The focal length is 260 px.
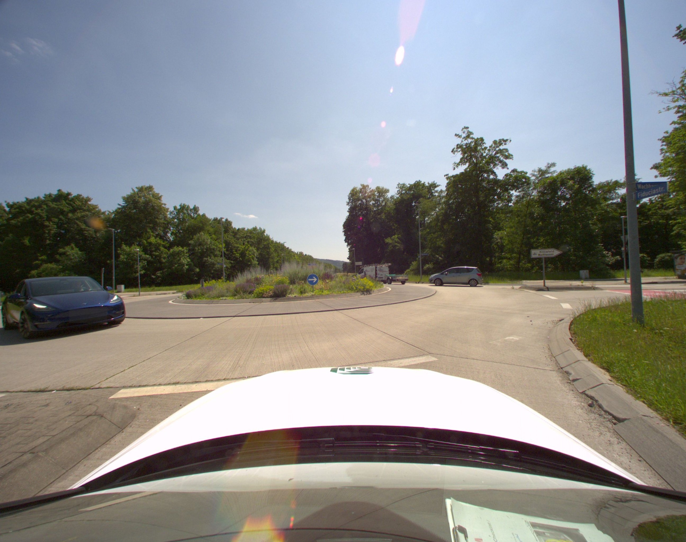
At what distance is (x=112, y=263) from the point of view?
3911 cm

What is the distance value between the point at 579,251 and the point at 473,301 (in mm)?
27389

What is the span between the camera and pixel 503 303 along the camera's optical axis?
10366 mm

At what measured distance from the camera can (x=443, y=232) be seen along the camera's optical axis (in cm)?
3832

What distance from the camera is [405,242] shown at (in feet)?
192

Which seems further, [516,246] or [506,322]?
[516,246]

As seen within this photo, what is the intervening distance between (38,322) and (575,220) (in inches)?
1625

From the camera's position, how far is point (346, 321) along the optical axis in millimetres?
7318

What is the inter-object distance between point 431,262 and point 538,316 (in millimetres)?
33361

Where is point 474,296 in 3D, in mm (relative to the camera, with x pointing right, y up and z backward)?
(6298, -1310, -12767)

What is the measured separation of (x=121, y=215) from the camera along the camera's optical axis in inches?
1719

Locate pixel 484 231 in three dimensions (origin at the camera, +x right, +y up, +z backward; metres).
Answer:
(17.26, 4.78, -32.39)

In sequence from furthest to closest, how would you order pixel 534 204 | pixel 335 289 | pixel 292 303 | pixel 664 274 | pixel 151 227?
pixel 151 227, pixel 534 204, pixel 664 274, pixel 335 289, pixel 292 303

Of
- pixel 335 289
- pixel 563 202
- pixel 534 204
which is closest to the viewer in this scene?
pixel 335 289

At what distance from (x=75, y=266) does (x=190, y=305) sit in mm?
43345

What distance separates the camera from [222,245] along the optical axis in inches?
2142

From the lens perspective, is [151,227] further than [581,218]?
Yes

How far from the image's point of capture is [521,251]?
33416mm

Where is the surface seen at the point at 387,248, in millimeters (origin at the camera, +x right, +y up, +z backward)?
(8213, 4218, -53562)

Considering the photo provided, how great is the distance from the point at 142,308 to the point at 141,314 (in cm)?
235

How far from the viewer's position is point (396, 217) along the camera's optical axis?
5960cm

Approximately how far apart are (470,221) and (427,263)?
29.6 ft

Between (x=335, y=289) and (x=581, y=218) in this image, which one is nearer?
(x=335, y=289)
